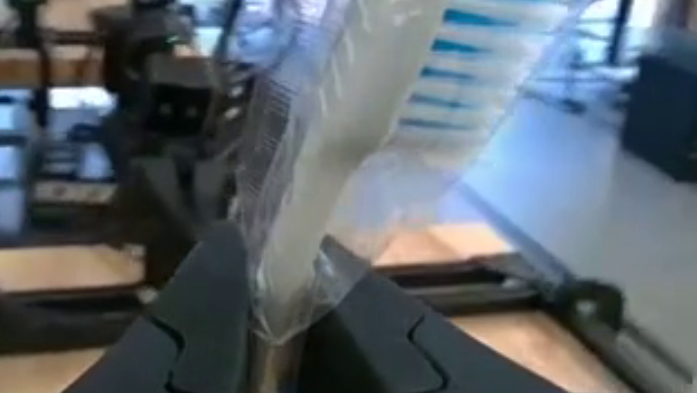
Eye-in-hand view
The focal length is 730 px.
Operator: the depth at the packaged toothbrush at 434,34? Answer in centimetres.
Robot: 6.9 cm.
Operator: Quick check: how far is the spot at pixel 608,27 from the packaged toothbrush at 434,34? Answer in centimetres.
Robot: 481.9 cm.
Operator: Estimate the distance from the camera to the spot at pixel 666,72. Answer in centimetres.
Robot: 335.8 cm.
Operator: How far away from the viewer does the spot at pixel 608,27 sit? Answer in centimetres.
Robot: 454.7 cm.
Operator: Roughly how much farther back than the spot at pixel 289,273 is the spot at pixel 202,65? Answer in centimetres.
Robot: 37.9 cm.
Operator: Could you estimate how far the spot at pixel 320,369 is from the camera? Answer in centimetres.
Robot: 8.3 cm.
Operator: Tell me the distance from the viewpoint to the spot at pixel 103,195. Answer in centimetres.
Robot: 43.4 cm.
